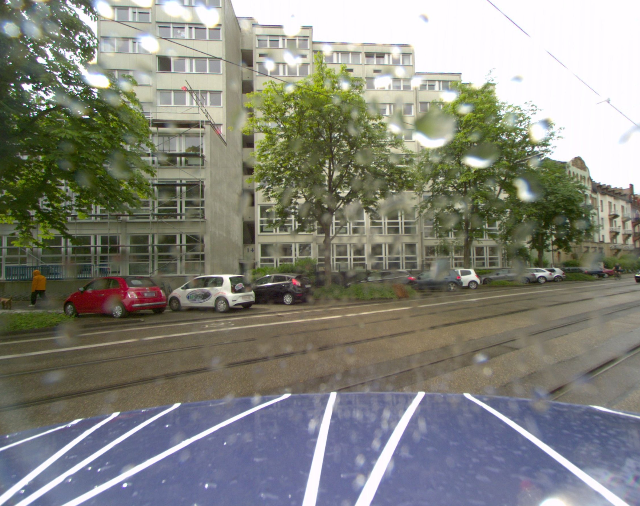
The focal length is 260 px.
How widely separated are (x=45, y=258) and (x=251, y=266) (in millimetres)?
13750

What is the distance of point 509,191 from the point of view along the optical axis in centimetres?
1856

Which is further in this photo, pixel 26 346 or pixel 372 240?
pixel 372 240

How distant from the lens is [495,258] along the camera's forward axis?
3335cm

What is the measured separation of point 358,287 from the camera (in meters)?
14.1

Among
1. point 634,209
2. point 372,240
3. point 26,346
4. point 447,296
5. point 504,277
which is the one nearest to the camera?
point 26,346

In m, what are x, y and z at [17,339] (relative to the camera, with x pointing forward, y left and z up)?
(7.08, 7.79, -2.24)

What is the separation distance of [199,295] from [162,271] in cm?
897

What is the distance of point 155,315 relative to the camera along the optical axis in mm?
10236

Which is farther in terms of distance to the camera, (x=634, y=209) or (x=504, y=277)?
(x=634, y=209)

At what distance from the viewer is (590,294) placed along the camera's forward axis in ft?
43.8

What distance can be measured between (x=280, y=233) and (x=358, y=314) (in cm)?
1738

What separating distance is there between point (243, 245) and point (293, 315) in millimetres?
17710

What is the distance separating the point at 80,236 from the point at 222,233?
8716mm

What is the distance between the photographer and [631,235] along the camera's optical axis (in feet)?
186

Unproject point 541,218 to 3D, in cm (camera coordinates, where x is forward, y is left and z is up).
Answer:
(2375, -2107, 330)

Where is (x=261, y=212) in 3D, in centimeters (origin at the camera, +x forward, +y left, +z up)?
(2548, 558, 386)

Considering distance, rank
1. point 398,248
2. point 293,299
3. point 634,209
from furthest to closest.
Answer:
point 634,209 → point 398,248 → point 293,299

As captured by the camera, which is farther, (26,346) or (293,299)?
(293,299)

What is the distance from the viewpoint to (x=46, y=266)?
18.1 m

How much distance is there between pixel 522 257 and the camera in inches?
1344

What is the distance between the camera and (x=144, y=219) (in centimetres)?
1860

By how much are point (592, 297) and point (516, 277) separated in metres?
9.25
